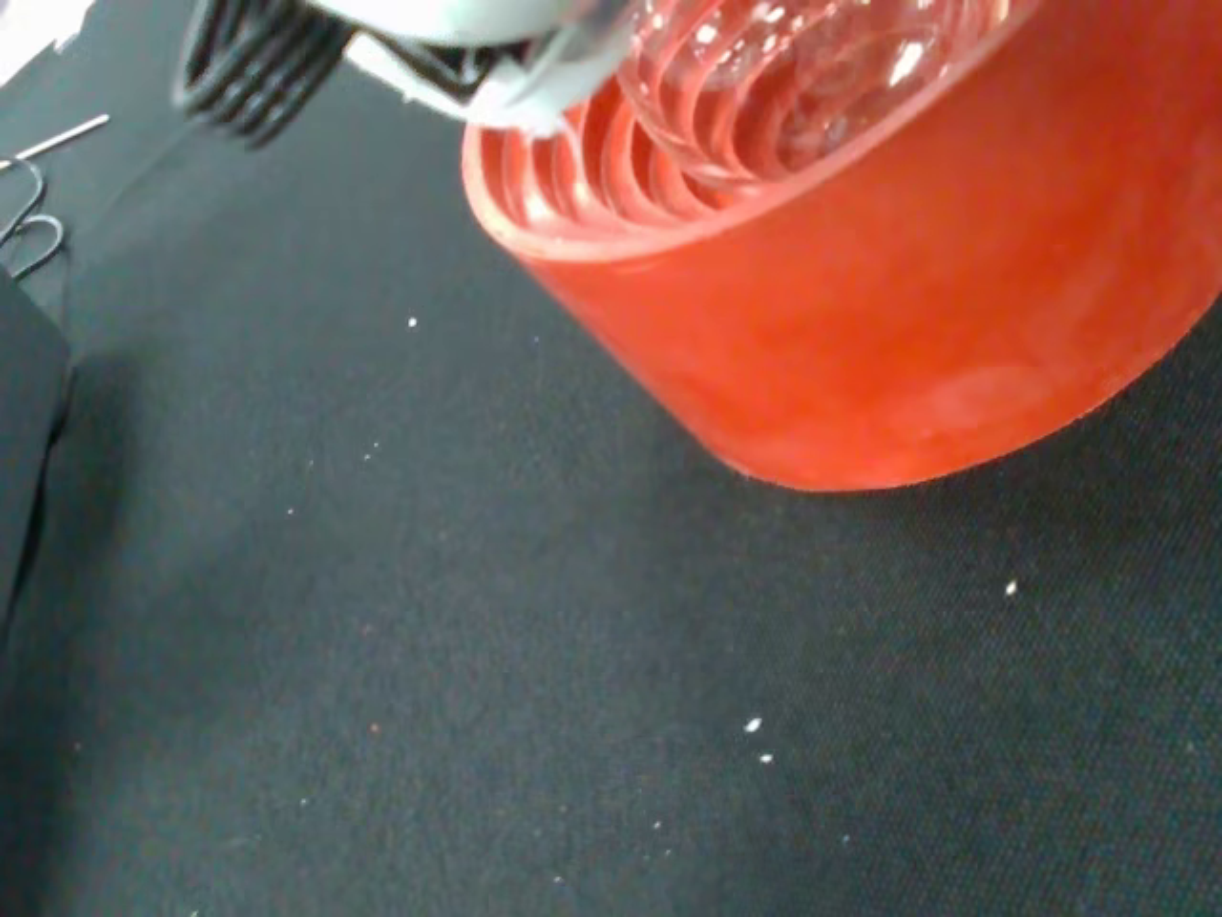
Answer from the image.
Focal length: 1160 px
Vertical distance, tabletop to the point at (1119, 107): 1.3 in
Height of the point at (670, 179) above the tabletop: 1.2 in
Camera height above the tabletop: 4.6 in
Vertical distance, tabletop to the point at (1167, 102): 1.1 in
